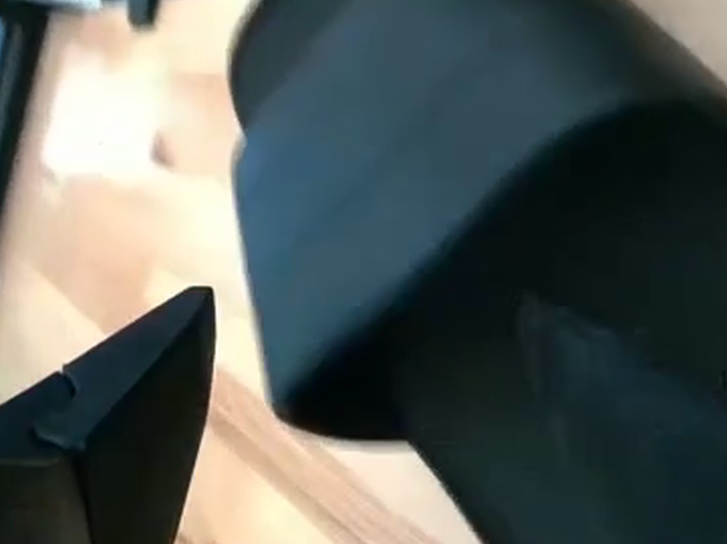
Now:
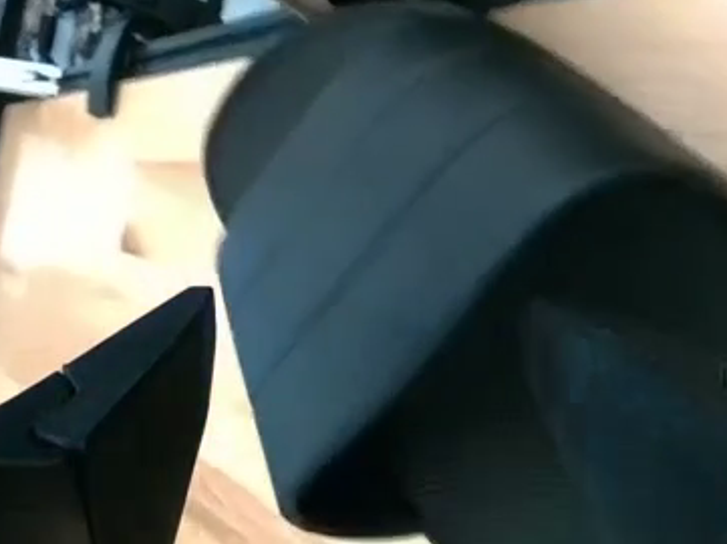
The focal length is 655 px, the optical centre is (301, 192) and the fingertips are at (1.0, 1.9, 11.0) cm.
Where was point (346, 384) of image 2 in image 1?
[343, 293]
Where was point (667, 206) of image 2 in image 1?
[685, 139]
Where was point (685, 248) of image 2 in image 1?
[702, 184]
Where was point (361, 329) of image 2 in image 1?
[359, 240]
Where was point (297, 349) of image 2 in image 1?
[298, 258]
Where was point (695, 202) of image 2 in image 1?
[717, 138]
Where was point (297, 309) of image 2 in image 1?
[300, 218]
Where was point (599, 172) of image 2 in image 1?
[613, 97]
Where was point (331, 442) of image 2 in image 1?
[326, 345]
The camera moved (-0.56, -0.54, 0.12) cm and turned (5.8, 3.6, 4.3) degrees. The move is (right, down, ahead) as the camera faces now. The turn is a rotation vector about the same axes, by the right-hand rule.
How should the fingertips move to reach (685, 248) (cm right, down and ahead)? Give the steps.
Match in image 1: (702, 184)
Lens distortion: small
Corrected for the turn = (702, 184) rotated by (-5.8, -3.6, -4.3) degrees = (649, 222)
Disparity in x = 649 - 685 = -36 px
Pixels from centre = 649 - 301 = 348 px
Depth = (focal length * move right - pixels from centre * move ahead) / disparity = (655 * (-0.56) - 348 * 0.12) / (-36) = (-366.8 - 41.76) / (-36) = -408.56 / (-36) = 11.3 cm
Right of the camera = (x - centre x) * depth / focal length = (685 - 301) * 11.3 / 655 = 6.6 cm
Down from the camera = (y - centre y) * depth / focal length = (248 - 192) * 11.3 / 655 = 1.0 cm
Offset = (right, down, depth) - fingertips = (6.6, 1.0, 11.3) - (1.0, 1.9, 11.0) = (5.6, -0.9, 0.3) cm
If I closed now, would that point be between the fingertips? no
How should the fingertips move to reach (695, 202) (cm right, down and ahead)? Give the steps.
Match in image 1: (717, 138)
Lens distortion: small
Corrected for the turn = (717, 138) rotated by (-5.8, -3.6, -4.3) degrees = (657, 177)
Disparity in x = 657 - 695 = -38 px
Pixels from centre = 657 - 301 = 356 px
Depth = (focal length * move right - pixels from centre * move ahead) / disparity = (655 * (-0.56) - 356 * 0.12) / (-38) = (-366.8 - 42.72) / (-38) = -409.52 / (-38) = 10.8 cm
Right of the camera = (x - centre x) * depth / focal length = (695 - 301) * 10.8 / 655 = 6.5 cm
Down from the camera = (y - centre y) * depth / focal length = (202 - 192) * 10.8 / 655 = 0.2 cm
Offset = (right, down, depth) - fingertips = (6.5, 0.2, 10.8) - (1.0, 1.9, 11.0) = (5.5, -1.7, -0.2) cm
If I closed now, would that point be between the fingertips? no
